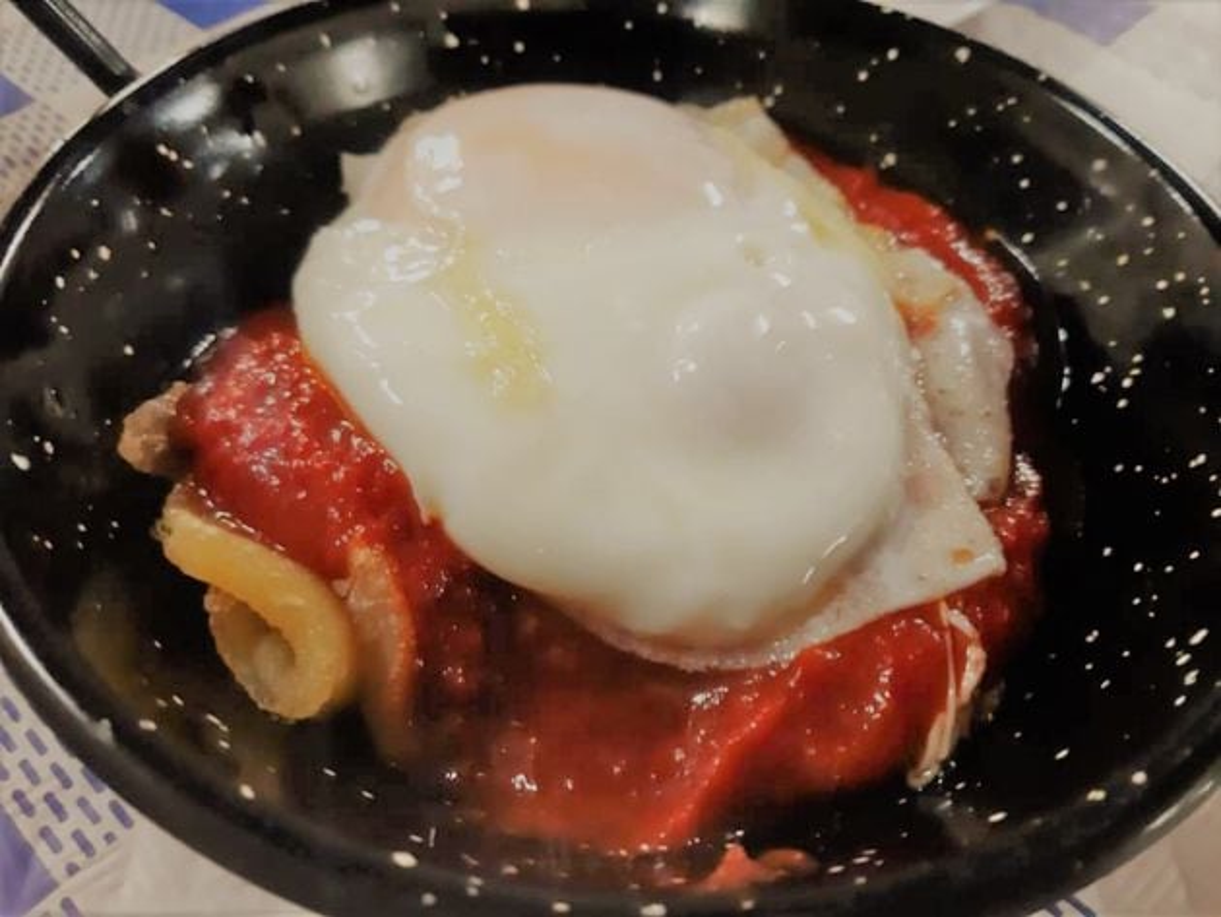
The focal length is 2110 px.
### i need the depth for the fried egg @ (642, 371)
11.5in.

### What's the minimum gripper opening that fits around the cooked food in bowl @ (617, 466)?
5.0in.

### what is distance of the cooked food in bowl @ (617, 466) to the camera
11.3in.

